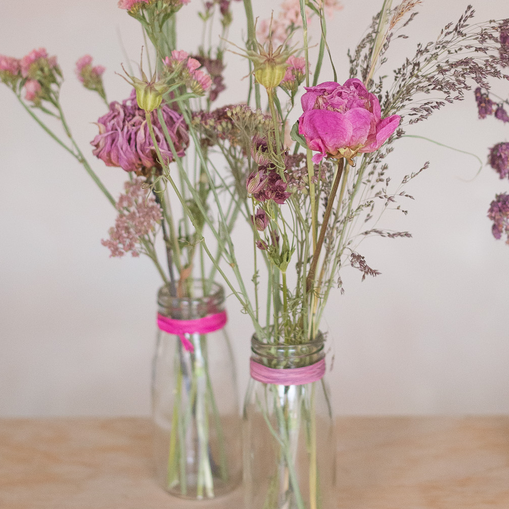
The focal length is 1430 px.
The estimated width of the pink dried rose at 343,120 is 2.2 inches.
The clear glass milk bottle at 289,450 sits 37.9 inches from the camera.
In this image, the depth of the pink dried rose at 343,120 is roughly 33.3 inches.
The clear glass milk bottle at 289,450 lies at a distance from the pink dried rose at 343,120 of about 10.1 inches.
